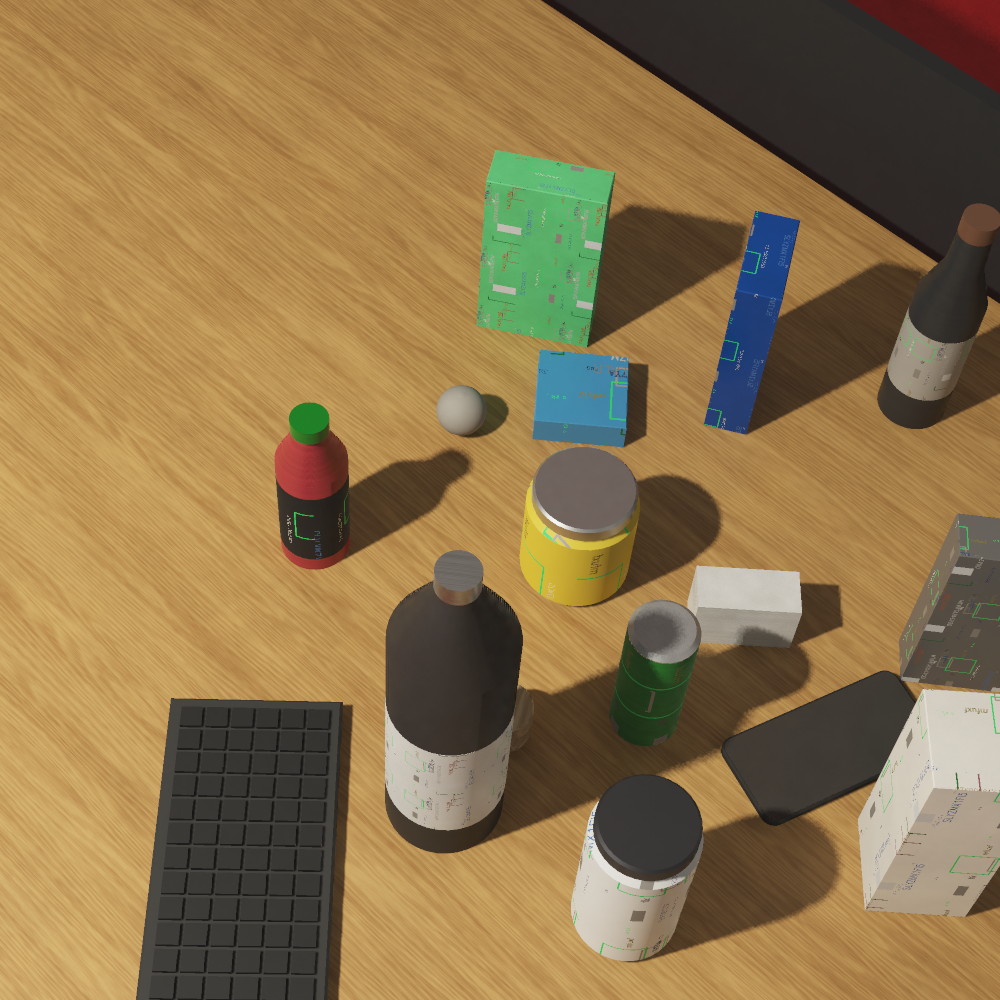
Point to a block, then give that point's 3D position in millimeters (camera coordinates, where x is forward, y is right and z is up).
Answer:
(746, 605), at (1381, 191, -82)

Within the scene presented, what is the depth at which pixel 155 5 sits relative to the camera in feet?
5.998

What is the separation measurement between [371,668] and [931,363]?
20.88 inches

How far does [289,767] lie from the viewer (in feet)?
4.327

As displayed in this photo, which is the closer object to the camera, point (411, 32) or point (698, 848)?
point (698, 848)

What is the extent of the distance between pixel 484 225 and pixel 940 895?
64.8cm

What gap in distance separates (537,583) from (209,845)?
1.088 feet

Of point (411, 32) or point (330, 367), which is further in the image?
point (411, 32)

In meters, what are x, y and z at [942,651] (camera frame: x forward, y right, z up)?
(1.369, 0.340, -0.116)

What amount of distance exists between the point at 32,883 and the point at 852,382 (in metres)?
0.812

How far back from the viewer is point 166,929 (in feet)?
4.074

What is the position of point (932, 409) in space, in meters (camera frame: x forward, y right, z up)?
(1.538, 0.373, 0.078)

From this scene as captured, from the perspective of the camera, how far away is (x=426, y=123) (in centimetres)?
174.9

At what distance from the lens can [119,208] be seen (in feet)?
5.448

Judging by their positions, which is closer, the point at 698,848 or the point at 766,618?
the point at 698,848

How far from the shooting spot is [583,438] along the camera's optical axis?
1523mm

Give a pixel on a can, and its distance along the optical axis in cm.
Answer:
[654, 672], 126.9 cm

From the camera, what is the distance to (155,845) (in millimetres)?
1281

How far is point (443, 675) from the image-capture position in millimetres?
1108
